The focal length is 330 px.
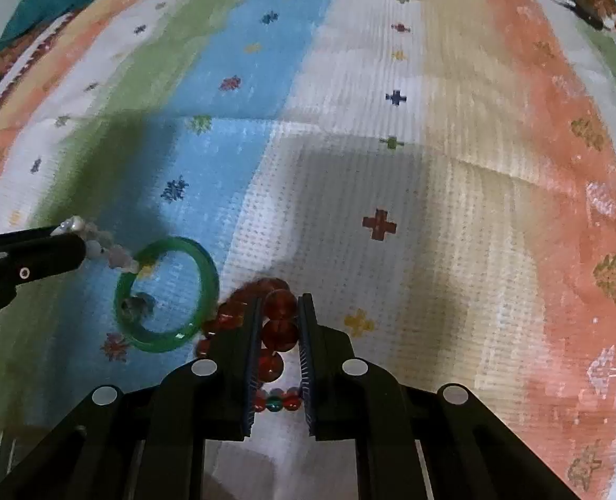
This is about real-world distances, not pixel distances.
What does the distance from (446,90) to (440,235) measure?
0.433ft

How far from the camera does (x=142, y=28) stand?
31.5 centimetres

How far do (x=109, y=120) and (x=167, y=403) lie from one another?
28.7 cm

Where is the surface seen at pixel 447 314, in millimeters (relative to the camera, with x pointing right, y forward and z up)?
(77, 166, -36)

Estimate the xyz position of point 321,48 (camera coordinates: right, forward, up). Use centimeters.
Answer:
(1.5, 25.5, 18.2)

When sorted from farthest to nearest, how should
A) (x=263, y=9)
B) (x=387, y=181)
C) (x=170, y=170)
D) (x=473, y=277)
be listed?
(x=263, y=9)
(x=170, y=170)
(x=387, y=181)
(x=473, y=277)

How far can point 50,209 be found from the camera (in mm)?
216

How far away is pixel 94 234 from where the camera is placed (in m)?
0.14

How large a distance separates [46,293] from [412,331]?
0.837ft

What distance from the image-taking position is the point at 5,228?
0.21m

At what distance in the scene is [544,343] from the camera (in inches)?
6.01

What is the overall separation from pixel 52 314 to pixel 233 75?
0.819 feet

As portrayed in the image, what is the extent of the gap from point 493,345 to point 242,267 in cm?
15.3

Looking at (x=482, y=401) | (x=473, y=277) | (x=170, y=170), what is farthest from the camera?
(x=170, y=170)

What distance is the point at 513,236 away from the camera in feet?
0.58

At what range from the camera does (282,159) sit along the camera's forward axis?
210 millimetres

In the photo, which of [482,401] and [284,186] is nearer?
[482,401]

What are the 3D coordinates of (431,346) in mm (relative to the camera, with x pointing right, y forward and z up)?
(67, 160, -52)

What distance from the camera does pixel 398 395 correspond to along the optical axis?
0.234ft

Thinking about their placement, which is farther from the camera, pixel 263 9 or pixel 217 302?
pixel 263 9

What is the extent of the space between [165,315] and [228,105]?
16.8 cm

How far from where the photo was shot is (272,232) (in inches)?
7.57

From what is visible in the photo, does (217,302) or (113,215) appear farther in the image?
(113,215)
